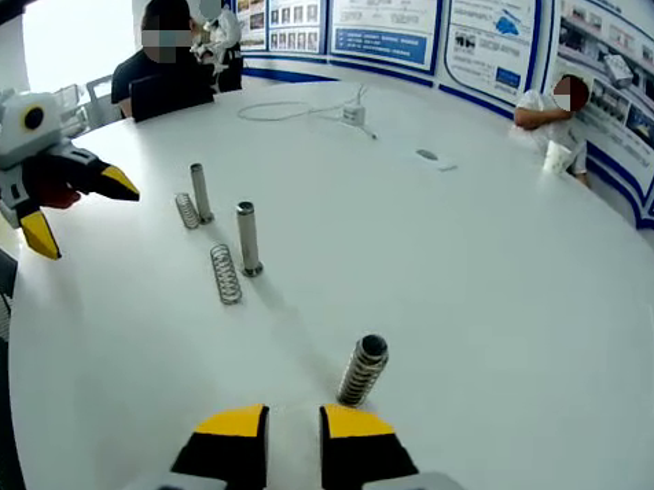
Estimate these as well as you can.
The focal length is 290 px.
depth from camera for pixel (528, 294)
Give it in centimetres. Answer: About 22.5 cm
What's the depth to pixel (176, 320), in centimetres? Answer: About 17.1 cm
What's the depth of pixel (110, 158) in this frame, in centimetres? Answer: About 39.1 cm
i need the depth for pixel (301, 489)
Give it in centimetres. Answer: About 10.3 cm
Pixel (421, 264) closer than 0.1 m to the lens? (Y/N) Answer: N
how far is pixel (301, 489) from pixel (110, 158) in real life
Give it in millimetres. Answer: About 544 mm
